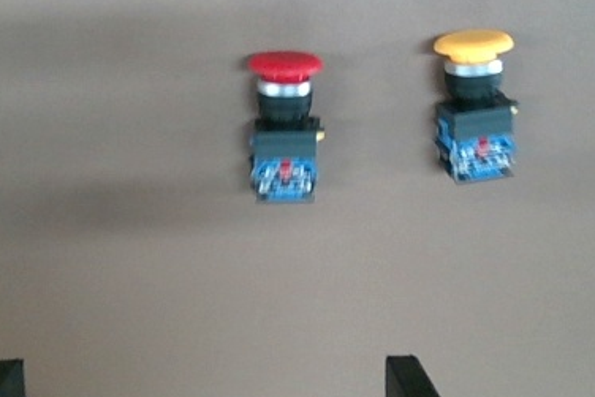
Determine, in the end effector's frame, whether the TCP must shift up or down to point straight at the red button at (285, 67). up
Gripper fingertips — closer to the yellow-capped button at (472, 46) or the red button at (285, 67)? the red button
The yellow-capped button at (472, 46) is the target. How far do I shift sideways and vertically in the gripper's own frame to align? right by 5.0 inches, up by 3.6 inches
